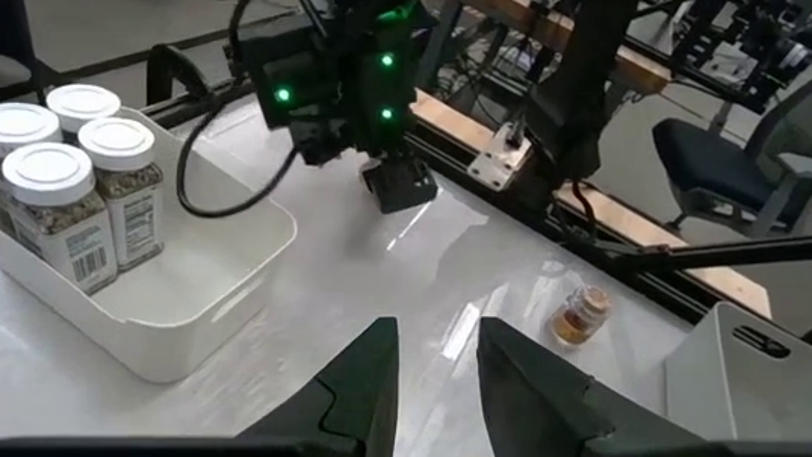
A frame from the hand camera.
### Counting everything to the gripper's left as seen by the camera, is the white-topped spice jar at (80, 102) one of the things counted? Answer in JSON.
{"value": "yes"}

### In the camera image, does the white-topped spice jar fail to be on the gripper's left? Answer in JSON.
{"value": "no"}

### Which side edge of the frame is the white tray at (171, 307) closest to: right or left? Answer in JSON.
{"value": "left"}

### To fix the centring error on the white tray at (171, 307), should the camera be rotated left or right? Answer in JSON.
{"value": "left"}

